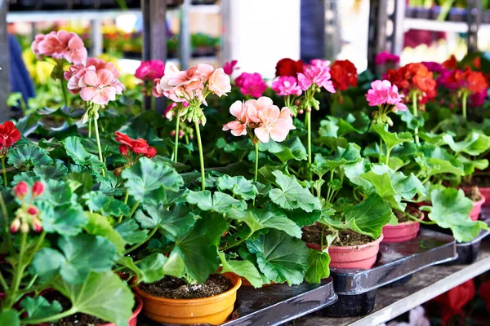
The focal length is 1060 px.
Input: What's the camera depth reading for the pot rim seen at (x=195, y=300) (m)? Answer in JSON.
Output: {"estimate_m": 1.32}
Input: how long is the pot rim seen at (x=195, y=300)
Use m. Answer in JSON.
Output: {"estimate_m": 0.13}
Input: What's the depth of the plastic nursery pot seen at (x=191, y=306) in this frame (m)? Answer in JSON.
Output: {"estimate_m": 1.32}
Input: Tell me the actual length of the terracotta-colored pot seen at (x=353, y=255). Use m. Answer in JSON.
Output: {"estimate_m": 0.10}
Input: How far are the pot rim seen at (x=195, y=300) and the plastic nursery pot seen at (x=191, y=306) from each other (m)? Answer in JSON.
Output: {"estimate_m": 0.01}
